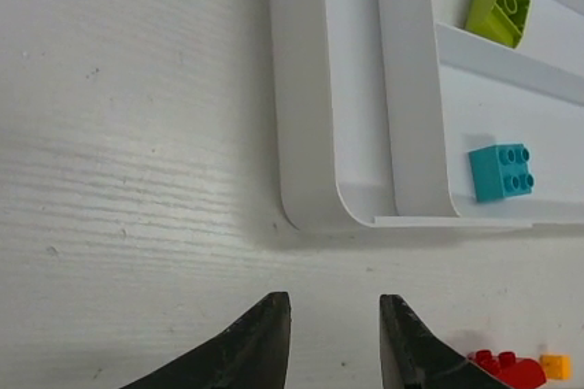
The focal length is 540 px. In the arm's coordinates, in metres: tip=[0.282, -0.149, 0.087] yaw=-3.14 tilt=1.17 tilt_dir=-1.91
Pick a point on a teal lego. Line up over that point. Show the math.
Teal lego: at (501, 165)
Going straight down, the gripper lands at: (213, 315)
Error right in the image: about 0.163 m
Error up in the image: about 0.090 m
Image right, in the arm's axes = (cos(yaw), sin(yaw)) = (cos(-3.14), sin(-3.14)) = (-1.000, -0.002)
Image up, in the arm's axes = (-sin(yaw), cos(yaw)) = (0.002, -1.000)
Move = error right * image right + error up * image up = 0.163 * (-1.000, -0.002) + 0.090 * (0.002, -1.000) = (-0.163, -0.090) m
New position = tip + move = (0.282, -0.149) + (-0.163, -0.090) = (0.119, -0.239) m
Distance to move = sqrt((-0.163)^2 + (-0.090)^2) = 0.186 m
Lined up already (within 0.02 m)? 0.186 >= 0.02, so no
